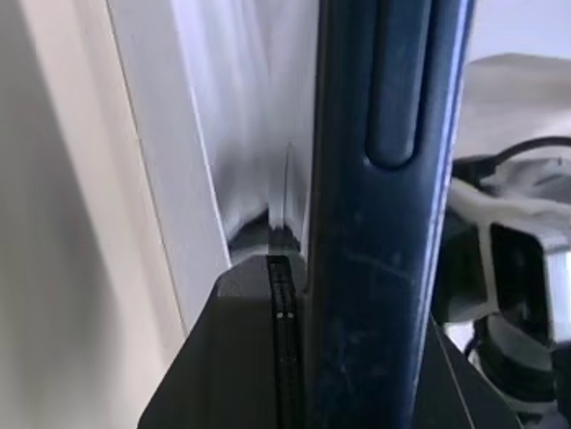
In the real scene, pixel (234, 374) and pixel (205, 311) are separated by 1 cm, point to point.
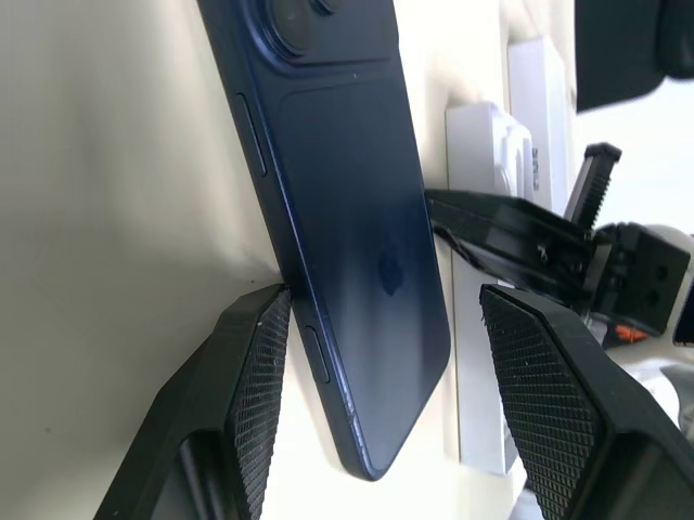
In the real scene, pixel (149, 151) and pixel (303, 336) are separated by 5 cm, point to point.
